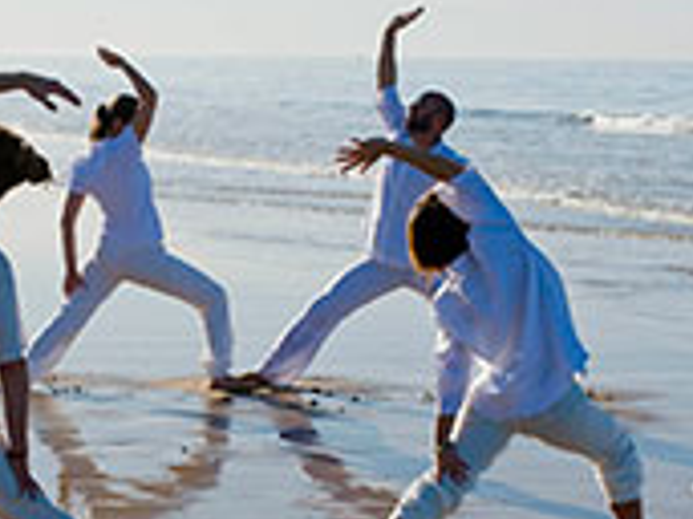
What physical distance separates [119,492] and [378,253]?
2530 mm

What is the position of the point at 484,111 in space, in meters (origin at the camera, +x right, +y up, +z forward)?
(4.17, 4.52, 58.81)

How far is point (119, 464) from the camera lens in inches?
339

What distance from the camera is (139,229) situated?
34.3 ft

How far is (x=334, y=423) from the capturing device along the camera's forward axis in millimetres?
9870

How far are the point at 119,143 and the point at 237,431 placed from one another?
1.79 m

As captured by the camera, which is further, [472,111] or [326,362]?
[472,111]

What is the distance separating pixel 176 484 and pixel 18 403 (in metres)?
2.51

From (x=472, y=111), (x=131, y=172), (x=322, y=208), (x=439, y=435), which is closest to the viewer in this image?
(x=439, y=435)

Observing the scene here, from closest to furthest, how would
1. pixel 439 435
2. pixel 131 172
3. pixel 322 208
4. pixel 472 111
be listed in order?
pixel 439 435 < pixel 131 172 < pixel 322 208 < pixel 472 111

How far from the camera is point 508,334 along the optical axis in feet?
21.5

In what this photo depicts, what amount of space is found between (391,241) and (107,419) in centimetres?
173

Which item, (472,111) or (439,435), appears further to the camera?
(472,111)

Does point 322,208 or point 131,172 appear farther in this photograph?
point 322,208

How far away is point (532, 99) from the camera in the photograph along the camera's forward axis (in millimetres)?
72686

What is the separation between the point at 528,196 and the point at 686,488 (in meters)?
18.2

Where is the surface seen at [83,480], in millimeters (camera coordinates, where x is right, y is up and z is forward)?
(-1144, -959, 8277)

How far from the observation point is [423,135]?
8.49 meters

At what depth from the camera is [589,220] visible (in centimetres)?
2297

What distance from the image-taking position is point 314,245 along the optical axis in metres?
18.9

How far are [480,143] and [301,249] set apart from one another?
22.8 metres

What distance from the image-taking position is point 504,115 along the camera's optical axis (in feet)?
183

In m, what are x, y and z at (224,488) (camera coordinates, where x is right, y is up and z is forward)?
(-0.52, -0.97, 8.16)
